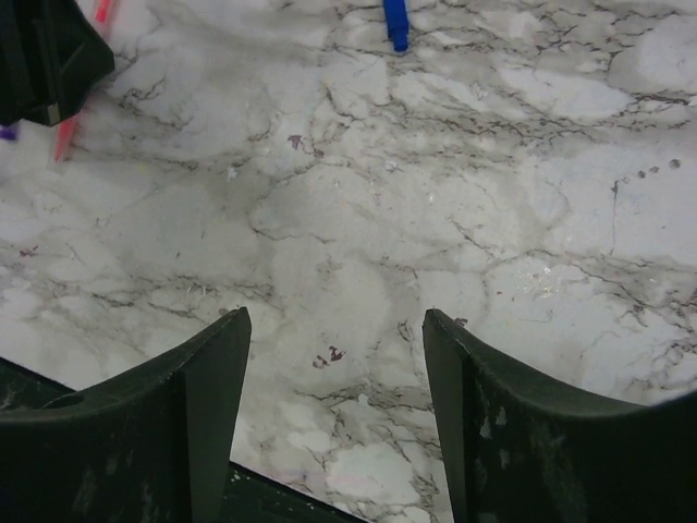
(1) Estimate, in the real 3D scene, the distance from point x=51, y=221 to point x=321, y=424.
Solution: approx. 23 cm
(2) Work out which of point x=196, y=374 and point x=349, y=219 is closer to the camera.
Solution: point x=196, y=374
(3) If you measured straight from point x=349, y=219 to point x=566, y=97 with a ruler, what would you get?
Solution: approx. 15 cm
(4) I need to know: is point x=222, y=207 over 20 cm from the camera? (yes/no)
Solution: yes
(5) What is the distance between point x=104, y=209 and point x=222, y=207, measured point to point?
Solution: approx. 8 cm
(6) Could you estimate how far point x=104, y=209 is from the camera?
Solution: approx. 28 cm
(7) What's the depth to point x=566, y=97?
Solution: approx. 25 cm
